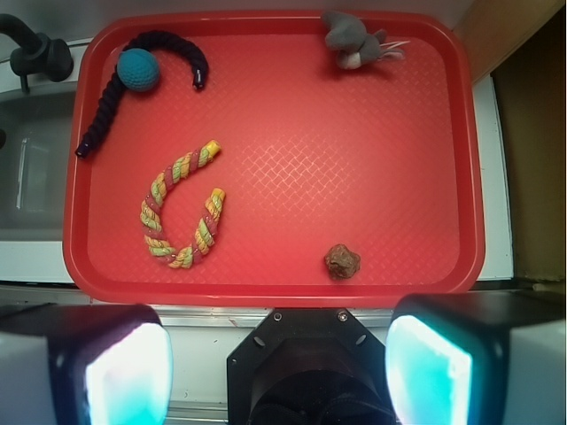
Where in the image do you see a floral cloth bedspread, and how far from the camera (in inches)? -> Not found.
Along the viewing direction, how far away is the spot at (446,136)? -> About 11.7 inches.
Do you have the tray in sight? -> Yes.
